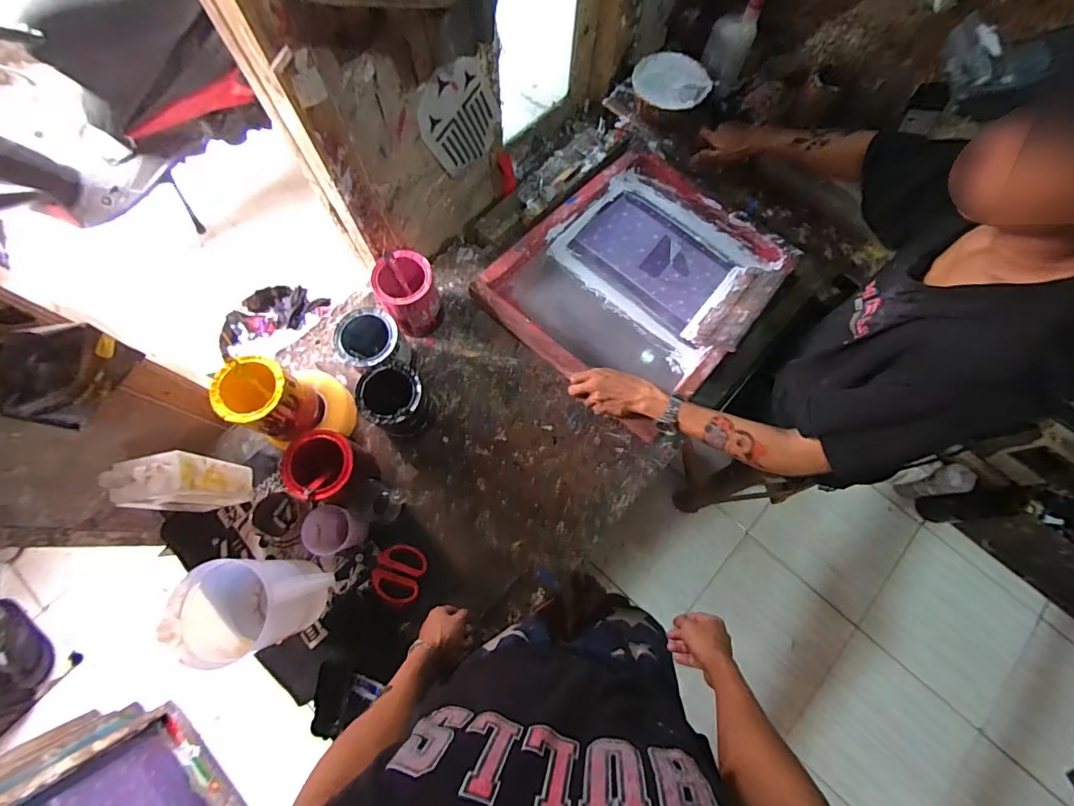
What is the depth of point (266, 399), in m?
0.712
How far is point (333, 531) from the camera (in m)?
0.739
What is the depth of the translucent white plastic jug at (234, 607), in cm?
68.4
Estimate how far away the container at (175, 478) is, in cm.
73.1
